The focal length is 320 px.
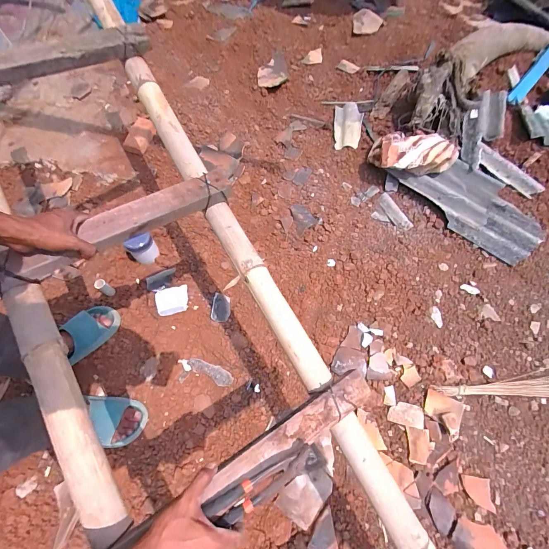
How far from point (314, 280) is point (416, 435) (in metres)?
0.534

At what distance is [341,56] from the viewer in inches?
55.07

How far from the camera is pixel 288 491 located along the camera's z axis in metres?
0.823

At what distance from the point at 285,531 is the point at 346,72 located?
1.683m

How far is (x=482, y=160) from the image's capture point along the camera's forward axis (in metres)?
1.182

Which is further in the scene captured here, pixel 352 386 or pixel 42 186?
pixel 42 186

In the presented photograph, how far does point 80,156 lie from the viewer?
134.2 cm

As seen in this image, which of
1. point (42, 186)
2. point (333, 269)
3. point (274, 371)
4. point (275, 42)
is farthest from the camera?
point (275, 42)

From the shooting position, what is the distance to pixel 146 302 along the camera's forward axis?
1.051 metres

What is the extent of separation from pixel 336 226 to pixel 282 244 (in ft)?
0.704

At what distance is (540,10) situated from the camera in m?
1.669

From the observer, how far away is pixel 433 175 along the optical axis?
1.166 meters

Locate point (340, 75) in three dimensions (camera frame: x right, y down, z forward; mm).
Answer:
(291, -882, 1406)

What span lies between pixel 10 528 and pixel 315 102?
175.0cm

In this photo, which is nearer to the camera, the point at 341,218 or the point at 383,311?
the point at 383,311

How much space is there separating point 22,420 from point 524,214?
1549 mm

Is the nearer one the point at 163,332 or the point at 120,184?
the point at 163,332

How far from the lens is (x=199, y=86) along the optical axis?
1434 mm

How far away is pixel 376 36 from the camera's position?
4.477 ft

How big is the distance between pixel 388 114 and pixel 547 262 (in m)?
0.814

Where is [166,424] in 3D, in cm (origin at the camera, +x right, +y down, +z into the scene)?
(-30.9, 43.0, 90.6)

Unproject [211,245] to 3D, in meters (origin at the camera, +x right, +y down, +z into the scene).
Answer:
(-0.230, -0.107, 1.162)

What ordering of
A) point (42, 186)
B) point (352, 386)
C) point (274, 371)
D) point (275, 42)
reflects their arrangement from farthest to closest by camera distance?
point (275, 42) → point (42, 186) → point (274, 371) → point (352, 386)
